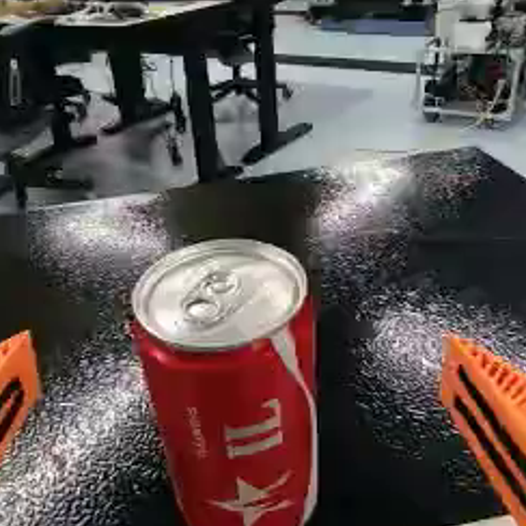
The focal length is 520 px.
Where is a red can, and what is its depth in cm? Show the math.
Position in the image: (229, 414)
Edges: (149, 399), (312, 396)
Apparent size = √((312 - 149)² + (399 - 396)²) = 163 px
True size ≈ 5.2 cm
Depth = focal length × true size / apparent size = 520 × 5.2 / 163 = 16.6 cm
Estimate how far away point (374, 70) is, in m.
4.032
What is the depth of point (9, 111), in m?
1.906
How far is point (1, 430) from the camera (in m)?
0.157
